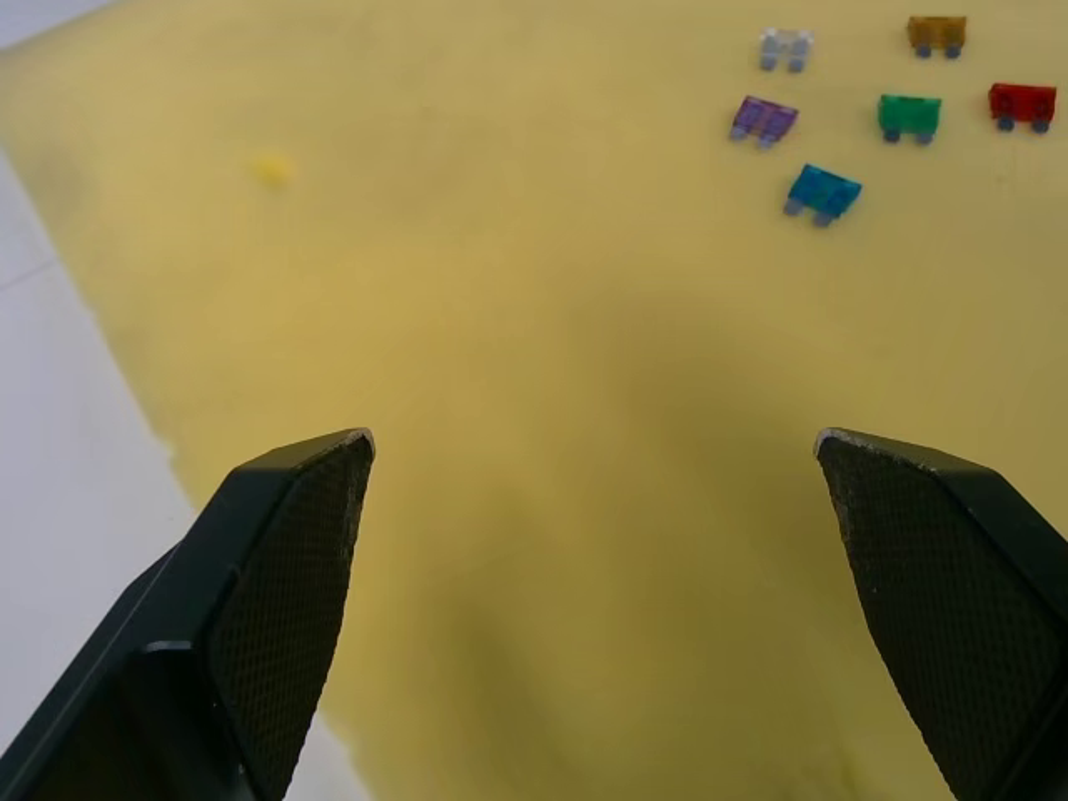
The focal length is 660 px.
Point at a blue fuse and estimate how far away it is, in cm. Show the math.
Location: (818, 191)
Edge pixels: (793, 187), (847, 208)
Span in pixels = sqrt((847 - 793)^2 + (208 - 187)^2) = 58 px
Physical span ≈ 1.8 cm
Depth = focal length * physical span / span in pixels = 660 * 1.8 / 58 = 20.5 cm
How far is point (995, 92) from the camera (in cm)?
21.6
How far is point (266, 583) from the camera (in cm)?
6.5
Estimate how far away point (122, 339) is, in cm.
23.0
